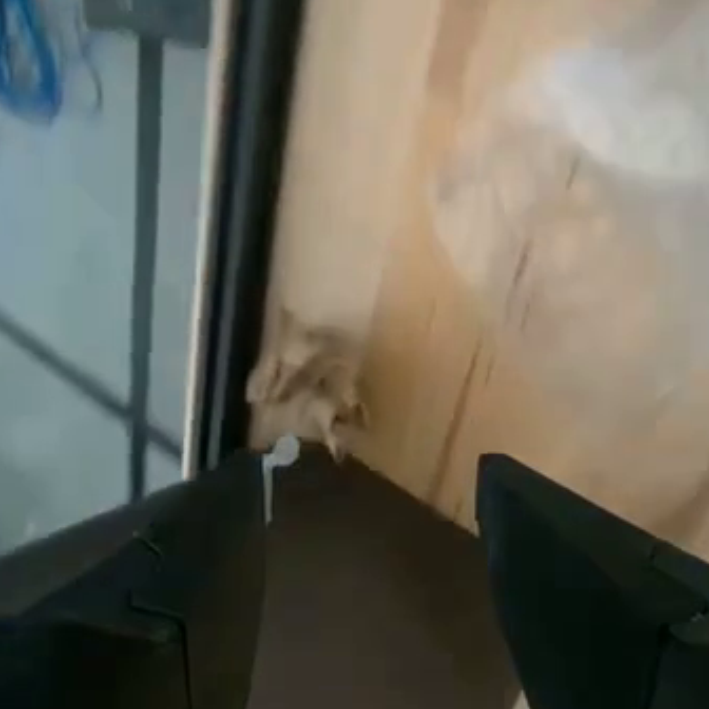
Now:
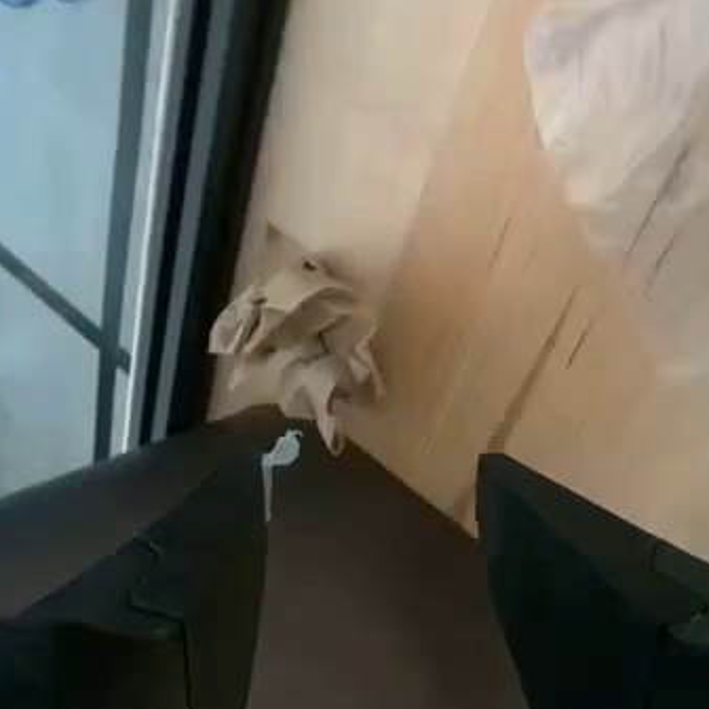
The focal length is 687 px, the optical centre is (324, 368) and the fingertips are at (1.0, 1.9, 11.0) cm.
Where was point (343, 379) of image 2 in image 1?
[340, 408]
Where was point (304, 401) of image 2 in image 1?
[315, 427]
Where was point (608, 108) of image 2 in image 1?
[477, 228]
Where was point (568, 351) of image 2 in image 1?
[482, 379]
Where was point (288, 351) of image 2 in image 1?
[301, 394]
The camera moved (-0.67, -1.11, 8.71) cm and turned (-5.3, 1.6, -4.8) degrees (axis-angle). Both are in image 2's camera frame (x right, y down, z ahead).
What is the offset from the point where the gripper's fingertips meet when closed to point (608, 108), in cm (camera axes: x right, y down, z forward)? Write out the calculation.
Match in image 1: (477, 228)
Lens distortion: small
Without the rotation = (477, 228) rotated by (5.3, -1.6, 4.8) degrees = (474, 174)
Shift in x = 474 - 608 = -134 px
Pixels from centre = 474 - 324 = 150 px
Depth = (focal length · move right - pixels from centre · move ahead) / shift = (687 · (-0.67) - 150 · 8.71) / (-134) = (-460.29 - 1306.5) / (-134) = -1766.79 / (-134) = 13.2 cm
Right of the camera = (x - centre x) · depth / focal length = (608 - 324) · 13.2 / 687 = 5.5 cm
Down from the camera = (y - centre y) · depth / focal length = (108 - 368) · 13.2 / 687 = -5.0 cm
From the fingertips = (right, down, depth) - fingertips = (5.5, -5.0, 13.2) - (1.0, 1.9, 11.0) = (4.5, -6.9, 2.2) cm
Is that point where the fingertips would close? no
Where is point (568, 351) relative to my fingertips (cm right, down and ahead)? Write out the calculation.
Match in image 1: (482, 379)
Lens distortion: small
Without the rotation = (482, 379) rotated by (5.3, -1.6, 4.8) degrees = (463, 328)
Shift in x = 463 - 568 = -105 px
Pixels from centre = 463 - 324 = 139 px
Depth = (focal length · move right - pixels from centre · move ahead) / shift = (687 · (-0.67) - 139 · 8.71) / (-105) = (-460.29 - 1210.69) / (-105) = -1670.98 / (-105) = 15.9 cm
Right of the camera = (x - centre x) · depth / focal length = (568 - 324) · 15.9 / 687 = 5.6 cm
Down from the camera = (y - centre y) · depth / focal length = (351 - 368) · 15.9 / 687 = -0.4 cm
From the fingertips = (right, down, depth) - fingertips = (5.6, -0.4, 15.9) - (1.0, 1.9, 11.0) = (4.6, -2.3, 4.9) cm
Is that point where the fingertips would close? no
